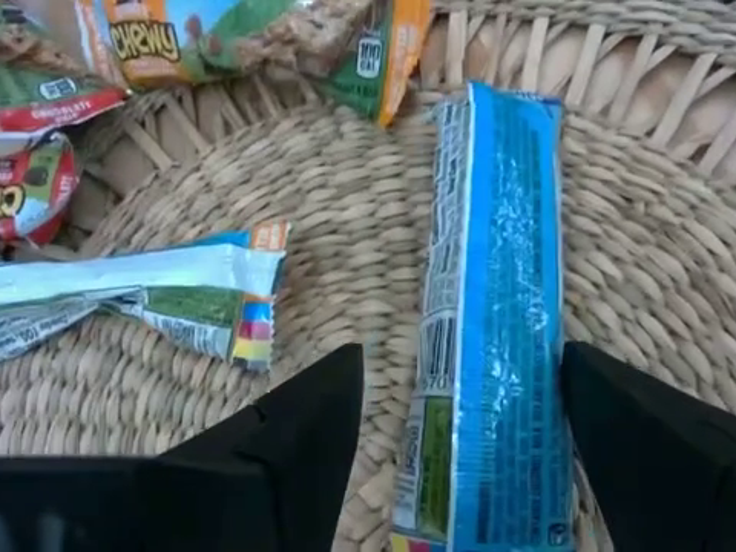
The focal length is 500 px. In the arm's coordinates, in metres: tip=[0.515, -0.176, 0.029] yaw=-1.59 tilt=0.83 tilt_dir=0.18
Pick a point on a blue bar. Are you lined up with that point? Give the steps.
Blue bar: at (491, 307)
Where the gripper would land if lowered vertically: (467, 367)
Gap right in the image ≈ 0.006 m
Gap up in the image ≈ 0.011 m
Image right, in the arm's axes = (cos(yaw), sin(yaw)) = (cos(-1.59), sin(-1.59)) = (-0.019, -1.000)
Image up, in the arm's axes = (-sin(yaw), cos(yaw)) = (1.000, -0.019)
Move = gap right · image right + gap up · image up = 0.006 · (-0.019, -1.000) + 0.011 · (1.000, -0.019) = (0.011, -0.006) m
New position = tip + move = (0.515, -0.176) + (0.011, -0.006) = (0.526, -0.182) m
Length of the move = √(0.011² + (-0.006)²) = 0.013 m
Lined up (within 0.02 m)? 0.013 < 0.02, so yes
